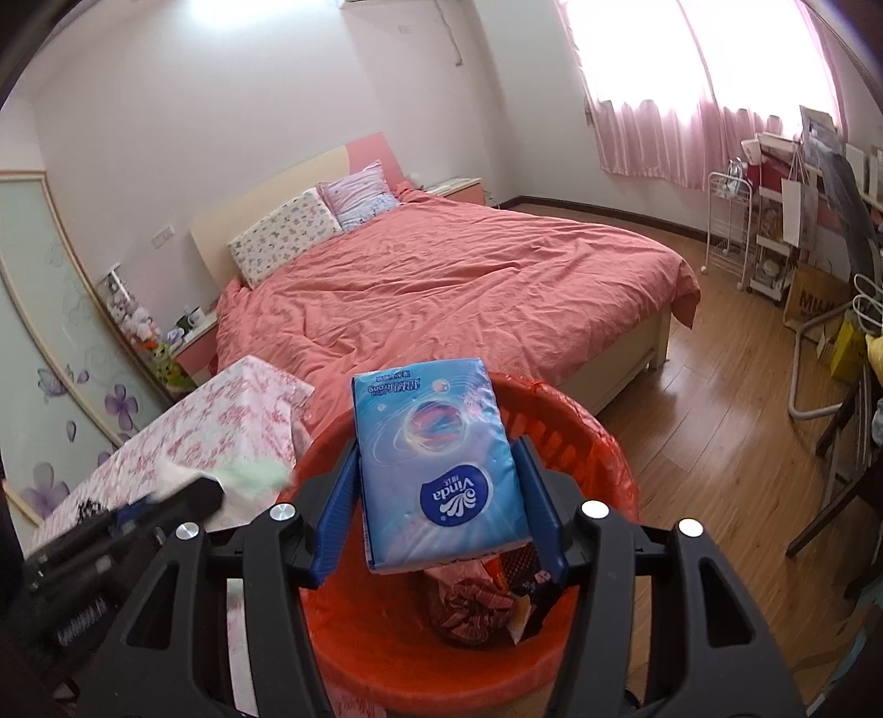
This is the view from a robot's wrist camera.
Destination is the orange basket at x=375, y=642. Moving the blue tissue pack there: closer to the camera or farther from the camera?
Answer: farther
Is the blue tissue pack too wide for fingers limited to a 1 in opening? Answer yes or no.
Answer: yes
Direction in the image for moving the orange basket at x=375, y=642 to the blue tissue pack? Answer up or down.
Answer: up
